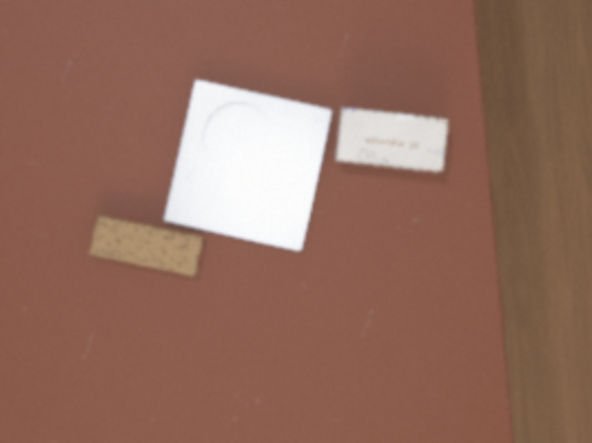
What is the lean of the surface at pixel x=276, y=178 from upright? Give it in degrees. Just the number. 90
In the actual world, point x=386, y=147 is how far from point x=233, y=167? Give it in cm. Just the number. 11.6
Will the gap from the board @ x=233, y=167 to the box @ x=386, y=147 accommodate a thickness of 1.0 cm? nope
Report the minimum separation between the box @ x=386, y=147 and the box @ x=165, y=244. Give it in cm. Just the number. 11.4
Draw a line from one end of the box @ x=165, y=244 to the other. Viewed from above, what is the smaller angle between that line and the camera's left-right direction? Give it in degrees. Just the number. 12
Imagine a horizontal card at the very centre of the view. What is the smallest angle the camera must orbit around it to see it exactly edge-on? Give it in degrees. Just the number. 89
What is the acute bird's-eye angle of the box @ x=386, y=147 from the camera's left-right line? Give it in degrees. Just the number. 6
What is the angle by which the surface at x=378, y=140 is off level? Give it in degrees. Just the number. 0
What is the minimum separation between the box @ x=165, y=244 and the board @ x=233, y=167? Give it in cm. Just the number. 0.6
